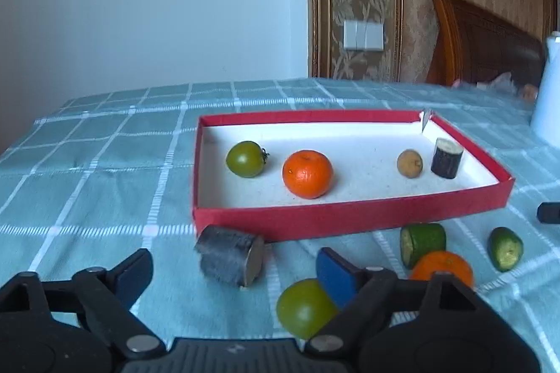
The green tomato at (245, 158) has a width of 0.035 metres.
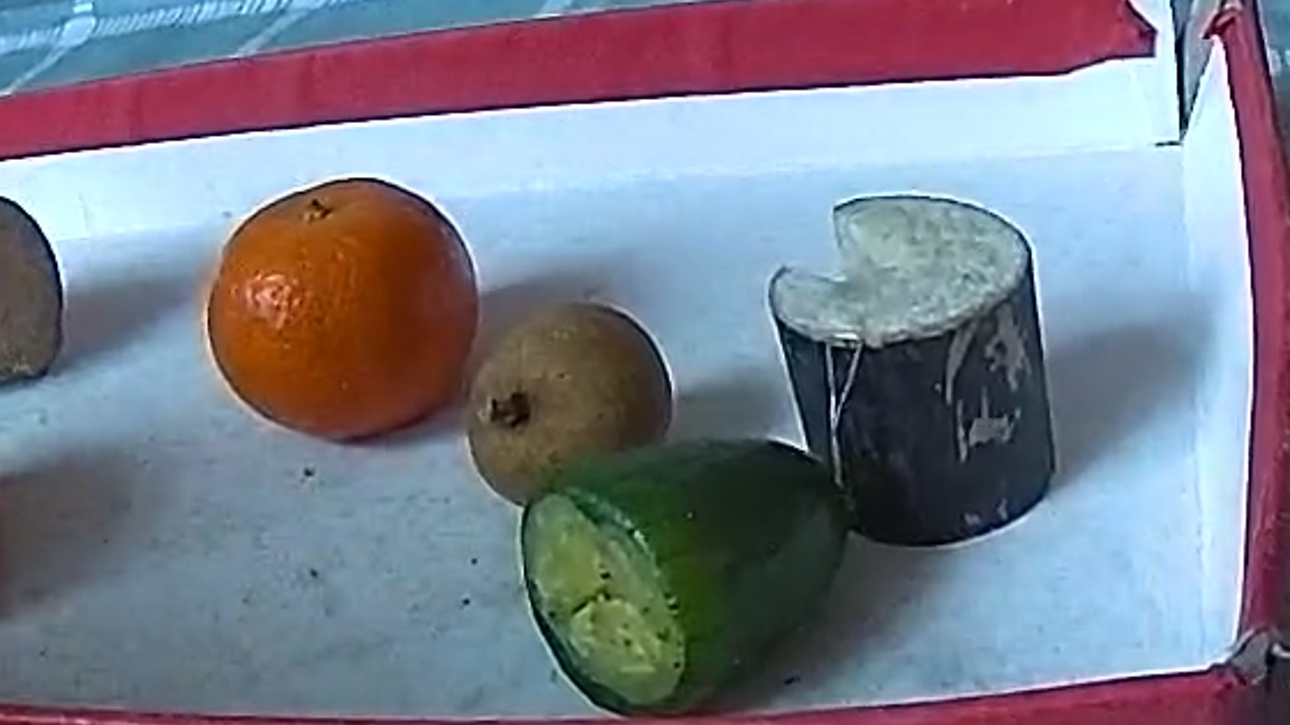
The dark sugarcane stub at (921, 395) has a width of 0.032 metres.
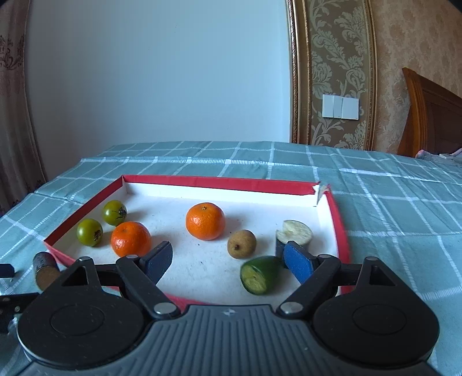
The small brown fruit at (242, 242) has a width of 0.028 metres.
